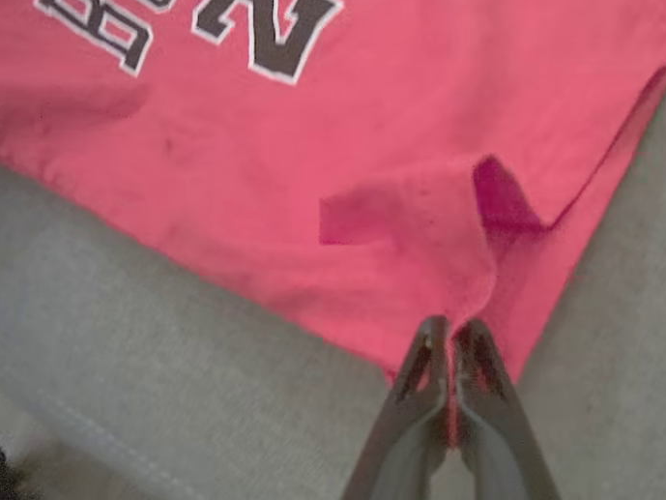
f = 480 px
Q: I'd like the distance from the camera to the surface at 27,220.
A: approx. 9.4 inches
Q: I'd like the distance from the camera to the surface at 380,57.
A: approx. 8.6 inches
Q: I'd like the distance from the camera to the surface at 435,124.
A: approx. 7.6 inches
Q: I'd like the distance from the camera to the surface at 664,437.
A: approx. 5.9 inches
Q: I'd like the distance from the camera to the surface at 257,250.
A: approx. 7.4 inches
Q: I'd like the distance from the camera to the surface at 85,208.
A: approx. 9.0 inches
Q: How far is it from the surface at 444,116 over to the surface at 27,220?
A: approx. 7.2 inches
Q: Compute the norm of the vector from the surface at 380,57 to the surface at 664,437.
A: approx. 7.7 inches
